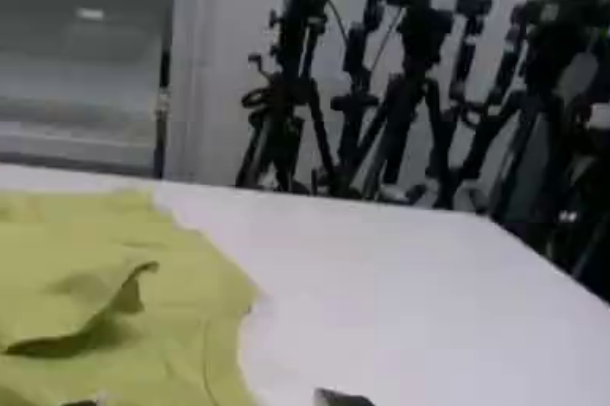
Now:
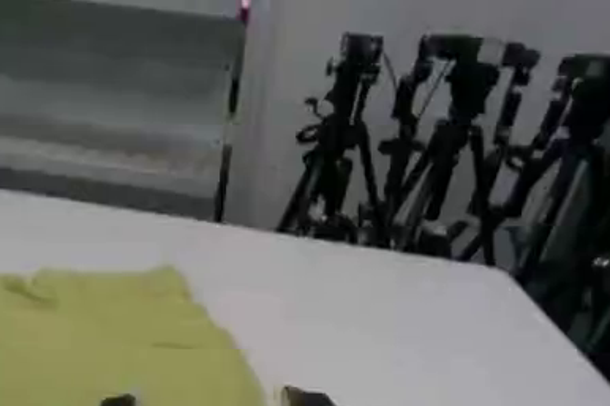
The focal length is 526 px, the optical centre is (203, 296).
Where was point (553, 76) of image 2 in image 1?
[506, 25]
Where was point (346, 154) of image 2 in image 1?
[297, 111]
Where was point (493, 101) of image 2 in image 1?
[448, 53]
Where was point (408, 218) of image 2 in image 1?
[365, 183]
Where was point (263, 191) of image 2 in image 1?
[209, 166]
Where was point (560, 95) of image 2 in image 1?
[513, 46]
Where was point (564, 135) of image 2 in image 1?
[521, 86]
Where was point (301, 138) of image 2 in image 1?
[245, 102]
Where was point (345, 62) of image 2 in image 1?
[289, 12]
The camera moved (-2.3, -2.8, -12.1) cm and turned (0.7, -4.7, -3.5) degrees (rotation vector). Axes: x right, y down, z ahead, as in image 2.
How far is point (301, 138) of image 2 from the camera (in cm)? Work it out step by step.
Match in image 1: (245, 102)
Lens distortion: small
With the camera's turn undone = (245, 102) rotated by (-0.7, 4.7, 3.5) degrees = (300, 111)
Disparity in y = 111 - 138 = -27 px
Pixels from centre = 111 - 296 = -185 px
Depth = (focal length × move down - pixels from centre × move ahead) / disparity = (526 × (-2.8) - (-185) × (-12.1)) / (-27) = (-1472.8 - 2238.5) / (-27) = -3711.3 / (-27) = 137.5 cm
